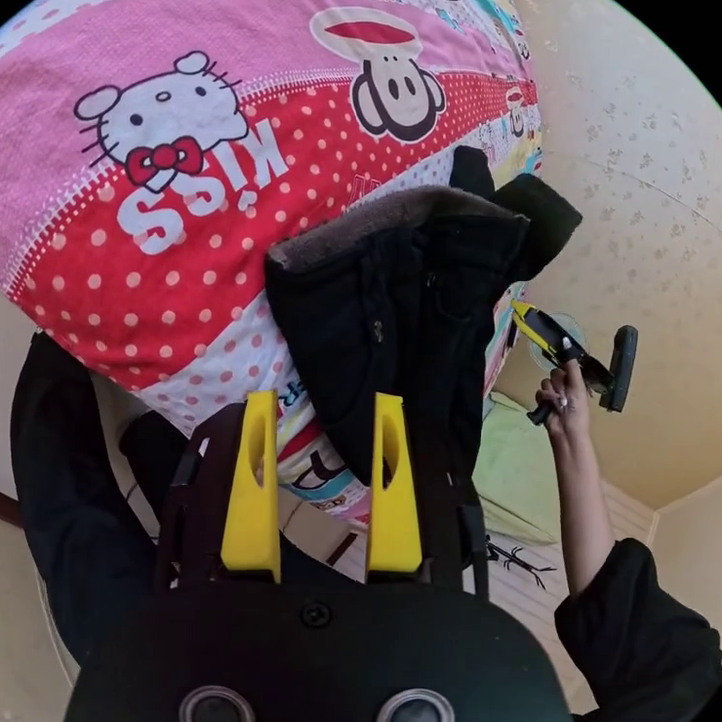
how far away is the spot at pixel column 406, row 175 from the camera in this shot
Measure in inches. Estimated at 10.0in.
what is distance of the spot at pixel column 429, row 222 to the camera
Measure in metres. Roughly 0.280m from the viewpoint.
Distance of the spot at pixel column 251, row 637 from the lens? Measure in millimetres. Close to 31mm.
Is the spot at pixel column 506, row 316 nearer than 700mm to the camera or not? No.
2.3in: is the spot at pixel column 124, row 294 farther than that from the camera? Yes.
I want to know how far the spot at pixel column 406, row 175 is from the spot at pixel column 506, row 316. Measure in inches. roughly 43.2in
